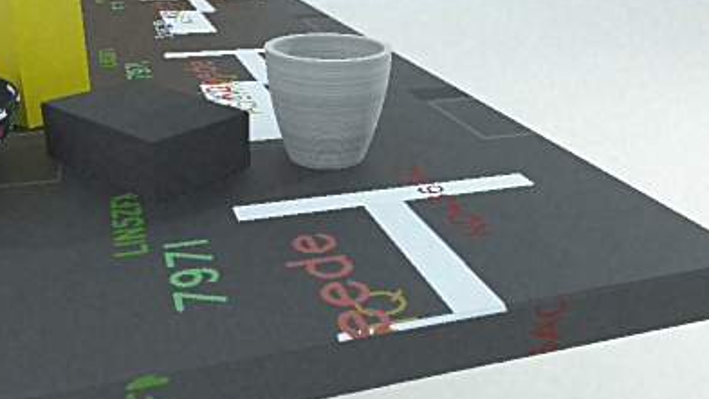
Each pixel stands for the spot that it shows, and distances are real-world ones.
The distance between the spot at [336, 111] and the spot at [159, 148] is 3.9 in.
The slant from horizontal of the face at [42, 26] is 90 deg.
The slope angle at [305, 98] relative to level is 82 deg.
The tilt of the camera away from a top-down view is 65 deg.
